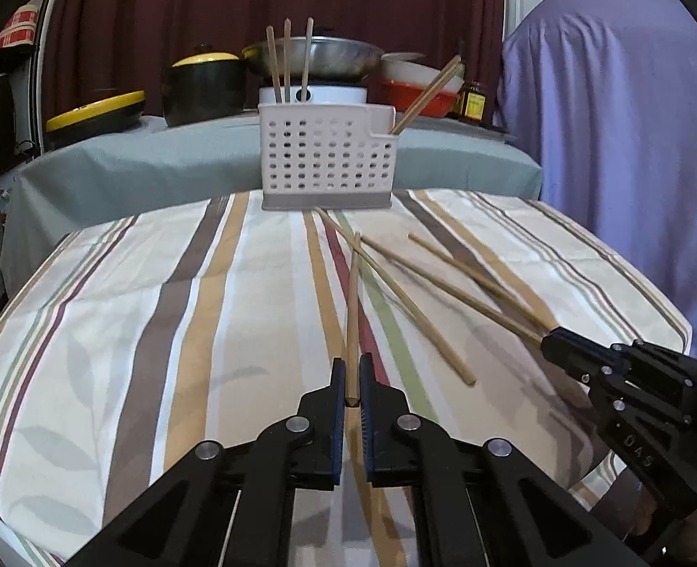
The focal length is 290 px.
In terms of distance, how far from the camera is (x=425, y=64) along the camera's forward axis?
0.865 meters

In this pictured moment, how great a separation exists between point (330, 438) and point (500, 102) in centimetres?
115.3

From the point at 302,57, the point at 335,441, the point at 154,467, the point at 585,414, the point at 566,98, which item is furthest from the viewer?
the point at 566,98

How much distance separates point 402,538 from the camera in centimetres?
9.4

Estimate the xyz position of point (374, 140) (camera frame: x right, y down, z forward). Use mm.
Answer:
(34, -189, 352)

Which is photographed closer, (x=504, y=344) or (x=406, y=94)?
(x=504, y=344)

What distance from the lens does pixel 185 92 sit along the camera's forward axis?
18.33 inches

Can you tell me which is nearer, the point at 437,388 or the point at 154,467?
the point at 154,467

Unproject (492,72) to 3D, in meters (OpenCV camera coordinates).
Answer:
(0.512, -0.763, 0.750)

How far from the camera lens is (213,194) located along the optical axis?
486 mm

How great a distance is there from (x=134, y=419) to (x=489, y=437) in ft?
0.704

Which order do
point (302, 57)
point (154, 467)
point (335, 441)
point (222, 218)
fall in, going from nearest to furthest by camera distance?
1. point (335, 441)
2. point (154, 467)
3. point (222, 218)
4. point (302, 57)

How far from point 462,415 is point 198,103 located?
0.713 metres

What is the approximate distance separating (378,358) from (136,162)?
1.836 ft

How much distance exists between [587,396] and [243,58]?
82.3cm

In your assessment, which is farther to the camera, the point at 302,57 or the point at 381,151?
the point at 302,57

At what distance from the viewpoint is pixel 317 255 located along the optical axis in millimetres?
292

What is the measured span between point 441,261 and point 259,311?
0.622 ft

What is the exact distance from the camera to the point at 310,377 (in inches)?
6.77

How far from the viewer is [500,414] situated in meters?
0.151

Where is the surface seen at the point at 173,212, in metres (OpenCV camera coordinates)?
(-0.269, -0.112, 0.383)

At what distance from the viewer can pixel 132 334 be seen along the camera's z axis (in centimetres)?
18.1

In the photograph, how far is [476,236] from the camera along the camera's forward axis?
35.9 cm
